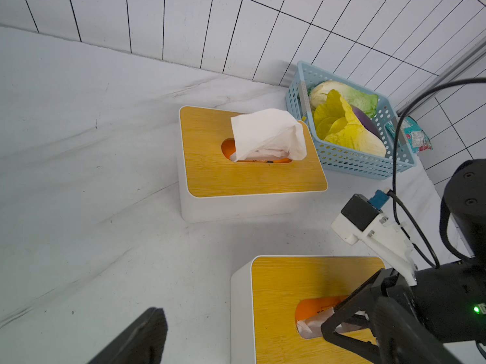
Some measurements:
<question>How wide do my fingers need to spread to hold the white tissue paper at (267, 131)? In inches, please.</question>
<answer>3</answer>
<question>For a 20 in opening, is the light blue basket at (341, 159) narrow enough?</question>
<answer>yes</answer>
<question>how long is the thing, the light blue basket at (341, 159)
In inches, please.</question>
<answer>12</answer>
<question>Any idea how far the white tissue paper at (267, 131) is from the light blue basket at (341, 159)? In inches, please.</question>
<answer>10</answer>
